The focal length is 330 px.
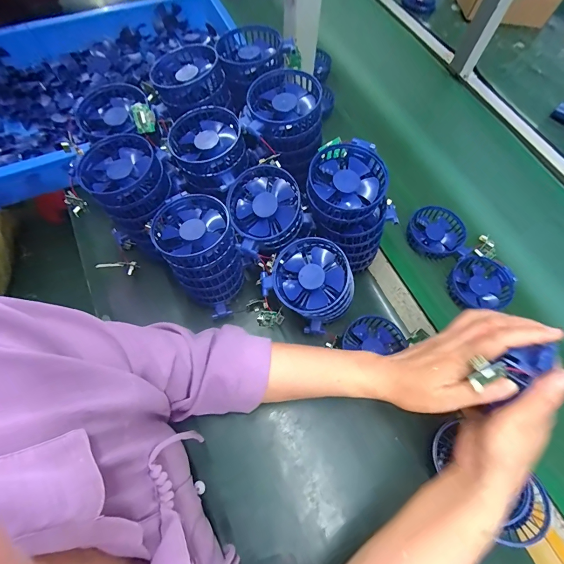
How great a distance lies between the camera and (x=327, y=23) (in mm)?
670

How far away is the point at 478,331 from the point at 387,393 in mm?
106

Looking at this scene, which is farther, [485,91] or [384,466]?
[485,91]

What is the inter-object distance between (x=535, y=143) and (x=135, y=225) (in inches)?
30.48

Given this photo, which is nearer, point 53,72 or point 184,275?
point 184,275

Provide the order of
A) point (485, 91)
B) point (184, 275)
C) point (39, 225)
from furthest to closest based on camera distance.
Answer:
point (39, 225)
point (485, 91)
point (184, 275)

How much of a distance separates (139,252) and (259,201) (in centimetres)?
23.9

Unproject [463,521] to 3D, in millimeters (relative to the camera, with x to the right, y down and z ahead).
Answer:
(153, 202, 280)

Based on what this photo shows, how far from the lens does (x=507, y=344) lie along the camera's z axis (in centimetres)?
29.2

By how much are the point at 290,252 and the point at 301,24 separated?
32.0cm

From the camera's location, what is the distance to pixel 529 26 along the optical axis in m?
0.819

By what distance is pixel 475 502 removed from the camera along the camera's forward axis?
27.9 centimetres

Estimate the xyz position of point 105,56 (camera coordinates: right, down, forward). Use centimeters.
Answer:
(-33.8, -43.1, 63.1)

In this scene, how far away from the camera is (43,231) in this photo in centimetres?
125.4

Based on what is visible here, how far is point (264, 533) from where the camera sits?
0.382 m

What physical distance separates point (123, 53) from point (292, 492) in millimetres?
794

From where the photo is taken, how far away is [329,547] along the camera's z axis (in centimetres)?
37.4

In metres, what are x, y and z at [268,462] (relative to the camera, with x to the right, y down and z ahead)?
(-0.016, 0.224, 0.411)

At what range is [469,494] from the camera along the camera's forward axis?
0.928ft

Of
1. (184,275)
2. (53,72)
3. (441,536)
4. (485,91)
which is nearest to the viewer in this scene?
(441,536)

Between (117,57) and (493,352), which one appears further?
(117,57)

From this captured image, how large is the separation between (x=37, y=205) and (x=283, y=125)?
1182mm

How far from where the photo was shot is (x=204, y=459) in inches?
15.87
